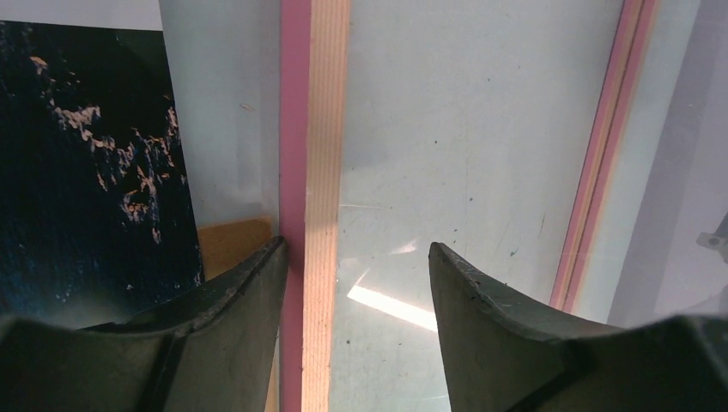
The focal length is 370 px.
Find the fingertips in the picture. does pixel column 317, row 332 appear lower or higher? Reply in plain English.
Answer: In the picture, pixel column 317, row 332 appears lower than the fingertips.
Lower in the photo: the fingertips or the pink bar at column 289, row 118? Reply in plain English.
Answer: In the photo, the fingertips appear lower than the pink bar at column 289, row 118.
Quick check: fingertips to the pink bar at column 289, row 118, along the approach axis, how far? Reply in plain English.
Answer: 1.1 inches in the pointing direction.
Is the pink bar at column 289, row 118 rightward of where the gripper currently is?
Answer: no
